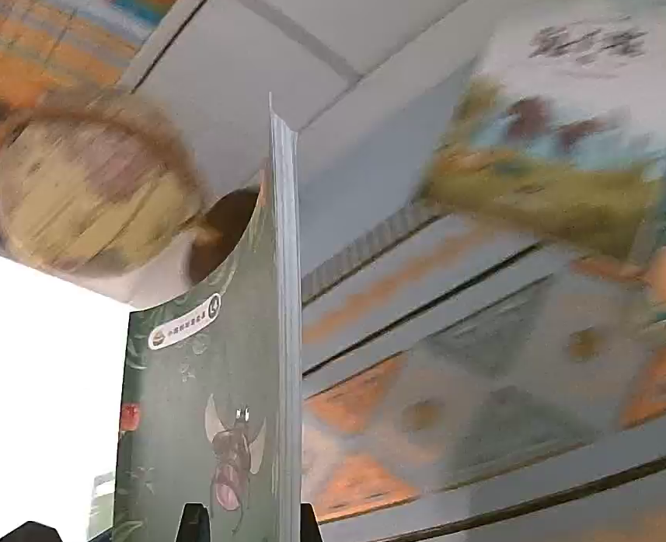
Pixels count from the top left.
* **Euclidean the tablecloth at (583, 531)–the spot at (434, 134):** 28.4 cm
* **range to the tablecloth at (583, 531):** 16.6 cm
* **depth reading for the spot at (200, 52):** 44.5 cm
